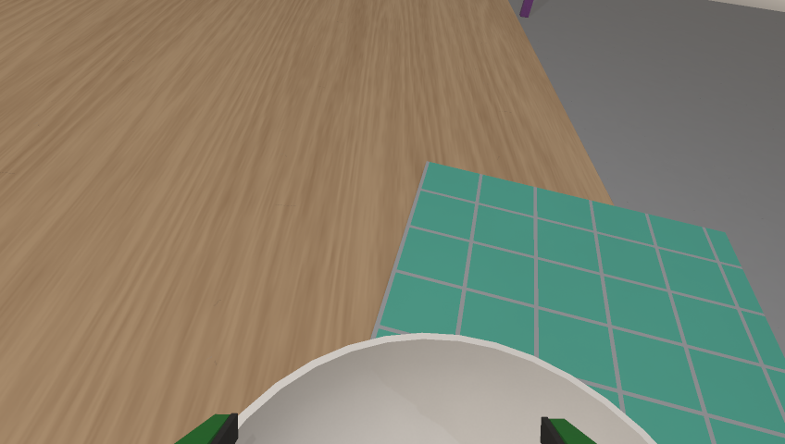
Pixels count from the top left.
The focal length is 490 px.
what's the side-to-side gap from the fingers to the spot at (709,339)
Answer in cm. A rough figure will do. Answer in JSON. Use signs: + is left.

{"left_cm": -18}

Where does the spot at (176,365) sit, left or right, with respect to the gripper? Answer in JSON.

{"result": "left"}

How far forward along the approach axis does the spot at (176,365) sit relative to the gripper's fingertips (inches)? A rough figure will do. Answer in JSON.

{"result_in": 4}

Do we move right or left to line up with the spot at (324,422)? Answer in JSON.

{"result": "left"}

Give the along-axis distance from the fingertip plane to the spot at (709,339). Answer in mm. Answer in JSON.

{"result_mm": 145}

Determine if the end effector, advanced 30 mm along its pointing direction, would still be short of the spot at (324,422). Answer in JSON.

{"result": true}

